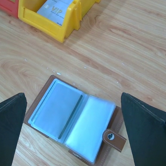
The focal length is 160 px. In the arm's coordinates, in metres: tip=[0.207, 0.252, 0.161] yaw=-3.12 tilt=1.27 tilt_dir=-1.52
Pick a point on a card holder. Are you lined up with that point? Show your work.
Card holder: at (75, 121)
Where the gripper would land if lowered vertically: (79, 119)
Gap right in the picture: about -0.006 m
Gap up in the picture: about -0.002 m
Picture right, in the arm's axes = (cos(yaw), sin(yaw)) = (cos(-3.12), sin(-3.12)) = (-1.000, -0.022)
Picture up, in the arm's axes = (-sin(yaw), cos(yaw)) = (0.022, -1.000)
Move = gap right * picture right + gap up * picture up = -0.006 * (-1.000, -0.022) + (-0.002) * (0.022, -1.000) = (0.006, 0.002) m
New position = tip + move = (0.207, 0.252) + (0.006, 0.002) = (0.213, 0.254) m
Length of the move = sqrt(0.006^2 + 0.002^2) = 0.006 m
Lined up (within 0.02 m)? 0.006 < 0.02, so yes
